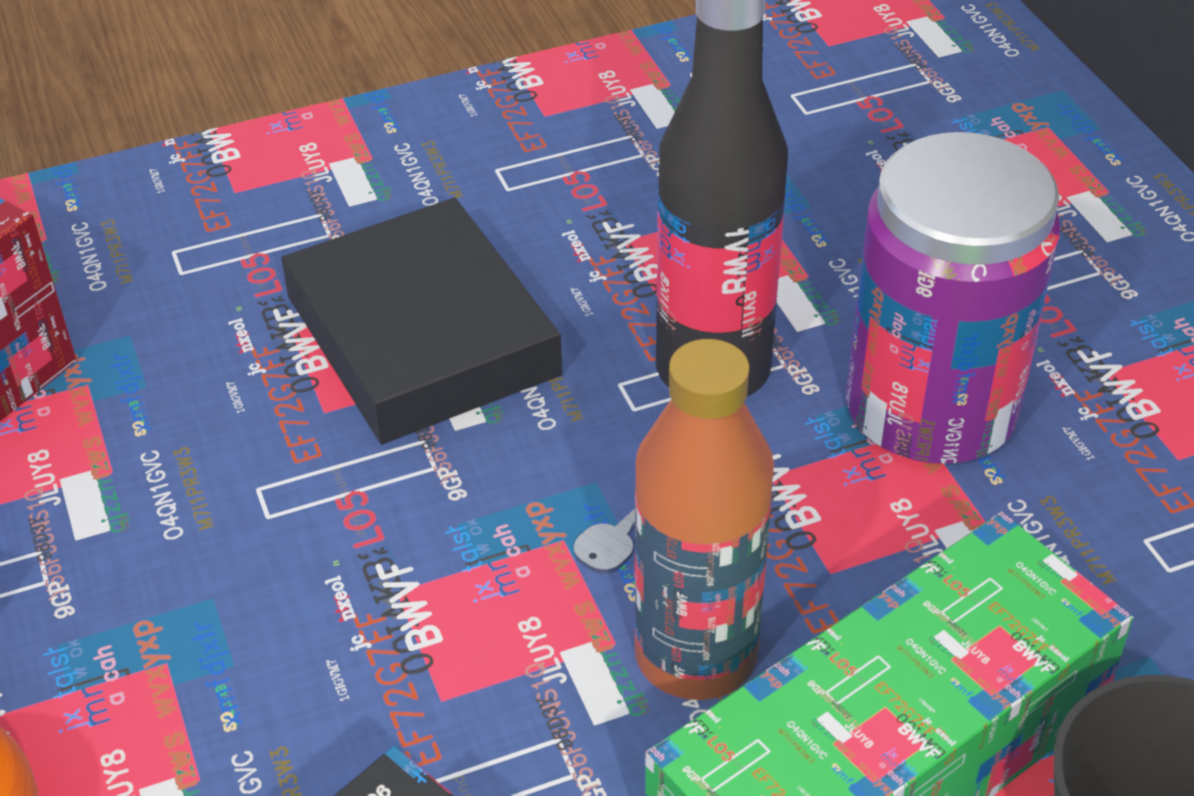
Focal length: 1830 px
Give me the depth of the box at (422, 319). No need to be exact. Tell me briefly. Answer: 93 centimeters.
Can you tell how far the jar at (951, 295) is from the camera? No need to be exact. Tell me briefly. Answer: 81 centimeters, roughly.
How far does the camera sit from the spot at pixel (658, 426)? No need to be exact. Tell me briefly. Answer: Maybe 72 centimeters.
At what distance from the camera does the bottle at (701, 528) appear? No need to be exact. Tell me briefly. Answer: Roughly 72 centimeters from the viewpoint.
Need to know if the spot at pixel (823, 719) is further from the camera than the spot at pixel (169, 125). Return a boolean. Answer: false
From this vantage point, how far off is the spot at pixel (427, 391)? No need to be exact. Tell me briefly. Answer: Depth: 90 centimeters.
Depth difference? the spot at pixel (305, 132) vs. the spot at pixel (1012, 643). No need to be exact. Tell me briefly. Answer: That's about 35 centimeters.
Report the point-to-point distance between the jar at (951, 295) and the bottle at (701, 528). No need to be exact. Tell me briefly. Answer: Straight line: 18 centimeters.
